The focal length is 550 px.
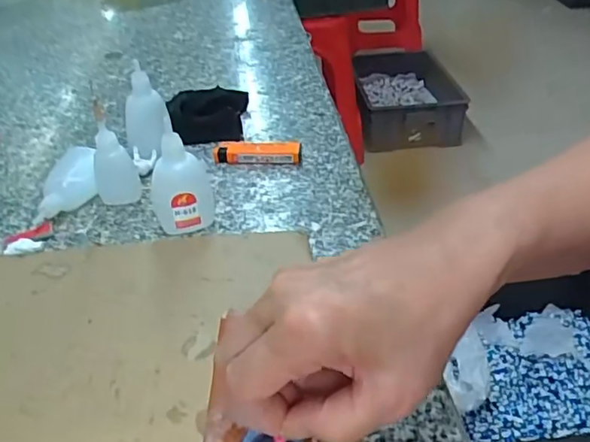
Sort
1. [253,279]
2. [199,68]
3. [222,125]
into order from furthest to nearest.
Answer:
1. [199,68]
2. [222,125]
3. [253,279]

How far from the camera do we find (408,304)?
22.5 cm

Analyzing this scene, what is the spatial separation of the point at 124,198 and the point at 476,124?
1.820 meters

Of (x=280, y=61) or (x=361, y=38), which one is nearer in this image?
(x=280, y=61)

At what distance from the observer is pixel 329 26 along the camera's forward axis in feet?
5.497

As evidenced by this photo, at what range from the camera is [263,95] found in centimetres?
63.1

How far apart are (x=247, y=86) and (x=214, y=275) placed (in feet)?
1.097

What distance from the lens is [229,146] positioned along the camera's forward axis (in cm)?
50.8

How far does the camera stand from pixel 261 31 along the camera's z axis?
2.658ft

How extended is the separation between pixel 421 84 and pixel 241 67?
1.693m

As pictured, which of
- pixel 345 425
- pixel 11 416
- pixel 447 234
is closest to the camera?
pixel 345 425

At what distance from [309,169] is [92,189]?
187 millimetres

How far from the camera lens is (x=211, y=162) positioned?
1.687 feet

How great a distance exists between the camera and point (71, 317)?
35.9 cm

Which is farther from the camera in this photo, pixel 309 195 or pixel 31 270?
pixel 309 195

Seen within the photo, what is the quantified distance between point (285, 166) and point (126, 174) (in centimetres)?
13.9

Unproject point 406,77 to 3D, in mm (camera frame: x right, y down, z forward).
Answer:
(460, -598, 2289)

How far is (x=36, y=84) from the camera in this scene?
2.271 feet

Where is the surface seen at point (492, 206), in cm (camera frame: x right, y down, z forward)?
(9.7, -0.7, 27.0)

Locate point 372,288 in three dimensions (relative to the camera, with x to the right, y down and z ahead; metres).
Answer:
(0.032, 0.028, 0.228)

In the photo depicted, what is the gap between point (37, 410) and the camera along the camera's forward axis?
0.305m

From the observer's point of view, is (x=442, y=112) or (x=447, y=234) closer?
(x=447, y=234)

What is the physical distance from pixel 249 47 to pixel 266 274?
0.477 meters
